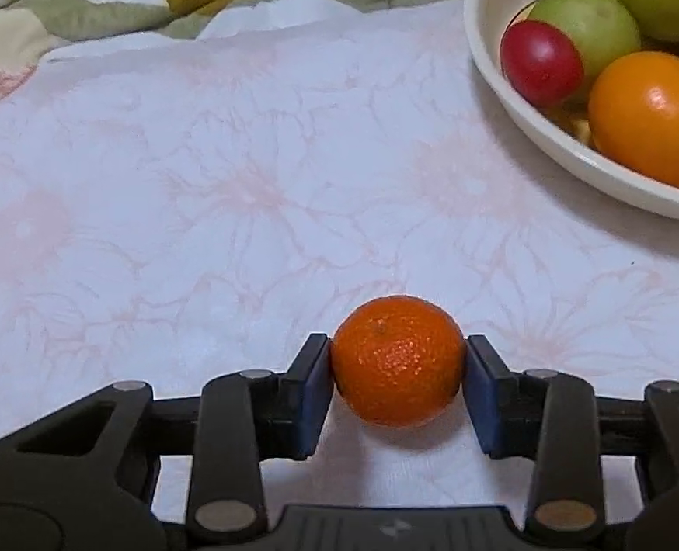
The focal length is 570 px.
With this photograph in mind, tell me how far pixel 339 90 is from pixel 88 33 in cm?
49.3

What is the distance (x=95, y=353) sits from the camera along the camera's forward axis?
7.91 inches

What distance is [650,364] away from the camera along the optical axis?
180 mm

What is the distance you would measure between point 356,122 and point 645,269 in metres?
0.135

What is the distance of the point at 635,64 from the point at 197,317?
0.603ft

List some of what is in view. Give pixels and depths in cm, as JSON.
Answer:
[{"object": "pale pink flower-patterned cloth", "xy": [229, 199], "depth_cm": 23.0}]

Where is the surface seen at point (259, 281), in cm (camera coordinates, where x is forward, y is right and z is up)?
(21.0, -2.9, -0.2)

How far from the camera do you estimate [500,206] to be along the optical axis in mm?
218

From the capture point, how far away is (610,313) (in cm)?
19.1

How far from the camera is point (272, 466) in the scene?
0.578ft

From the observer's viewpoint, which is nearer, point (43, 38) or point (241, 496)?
point (241, 496)

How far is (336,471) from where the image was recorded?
174 mm

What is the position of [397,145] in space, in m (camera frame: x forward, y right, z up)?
(0.237, 0.024, 0.054)

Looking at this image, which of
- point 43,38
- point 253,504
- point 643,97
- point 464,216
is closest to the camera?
point 253,504

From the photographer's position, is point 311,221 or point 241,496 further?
point 311,221

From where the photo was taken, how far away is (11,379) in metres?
0.198

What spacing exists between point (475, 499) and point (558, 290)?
80 mm

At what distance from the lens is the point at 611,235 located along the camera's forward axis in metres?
0.207
